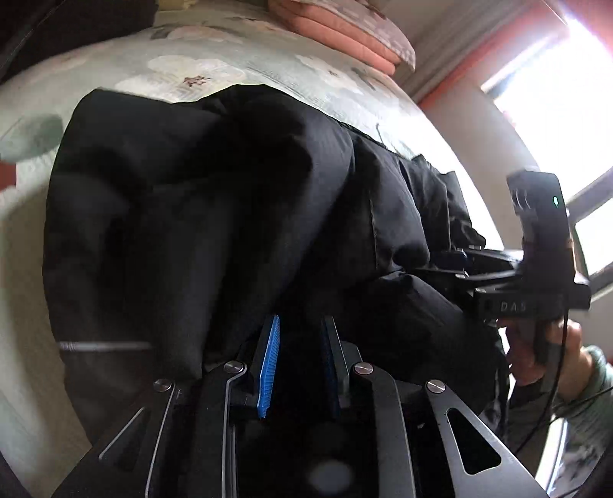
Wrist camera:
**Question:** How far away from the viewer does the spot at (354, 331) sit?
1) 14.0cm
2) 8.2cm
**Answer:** 1)

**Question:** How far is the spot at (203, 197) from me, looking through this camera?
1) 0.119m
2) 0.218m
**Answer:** 1)

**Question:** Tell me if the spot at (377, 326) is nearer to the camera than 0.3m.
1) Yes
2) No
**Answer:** 1)

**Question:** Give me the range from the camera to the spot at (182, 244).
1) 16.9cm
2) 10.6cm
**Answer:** 2)

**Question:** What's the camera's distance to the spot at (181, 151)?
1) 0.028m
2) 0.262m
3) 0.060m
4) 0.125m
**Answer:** 4)

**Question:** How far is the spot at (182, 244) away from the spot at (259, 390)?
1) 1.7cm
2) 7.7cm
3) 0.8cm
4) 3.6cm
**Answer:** 2)

